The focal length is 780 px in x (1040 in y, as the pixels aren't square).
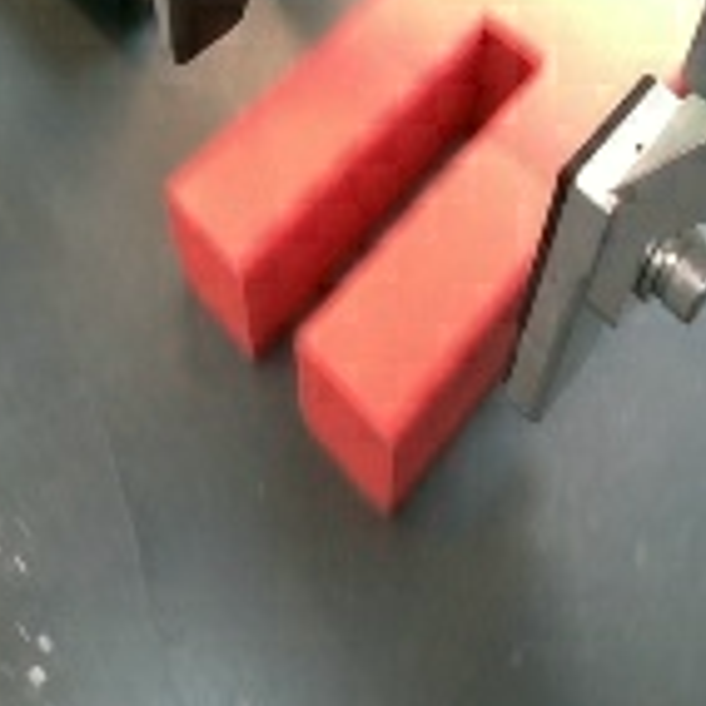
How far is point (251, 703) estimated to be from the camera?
0.138m

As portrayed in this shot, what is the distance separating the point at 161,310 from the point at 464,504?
2.89 inches

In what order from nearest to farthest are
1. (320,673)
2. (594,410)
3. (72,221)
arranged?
(320,673)
(594,410)
(72,221)

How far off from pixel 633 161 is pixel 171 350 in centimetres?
10.2

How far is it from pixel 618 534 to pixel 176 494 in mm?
86

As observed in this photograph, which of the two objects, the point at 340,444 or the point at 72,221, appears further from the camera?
the point at 72,221

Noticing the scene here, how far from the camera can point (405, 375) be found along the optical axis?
138 mm

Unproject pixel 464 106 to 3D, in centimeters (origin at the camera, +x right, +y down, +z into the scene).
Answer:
(2.7, -4.4, 18.7)

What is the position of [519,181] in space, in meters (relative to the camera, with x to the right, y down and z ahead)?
(0.033, -0.026, 0.157)

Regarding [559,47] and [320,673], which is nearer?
[320,673]

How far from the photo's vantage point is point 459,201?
155 mm

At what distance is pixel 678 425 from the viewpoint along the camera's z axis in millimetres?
161

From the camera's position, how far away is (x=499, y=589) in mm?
147

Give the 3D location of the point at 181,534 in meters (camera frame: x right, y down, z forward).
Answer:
(-0.034, 0.027, 0.151)

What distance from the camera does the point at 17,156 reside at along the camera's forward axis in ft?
0.632

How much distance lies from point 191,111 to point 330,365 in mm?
86

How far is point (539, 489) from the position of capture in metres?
0.156

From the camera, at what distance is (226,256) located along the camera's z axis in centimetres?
14.9

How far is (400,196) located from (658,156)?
8.8cm

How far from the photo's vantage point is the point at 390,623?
0.144 metres

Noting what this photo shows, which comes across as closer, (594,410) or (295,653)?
(295,653)

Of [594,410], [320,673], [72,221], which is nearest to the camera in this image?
[320,673]
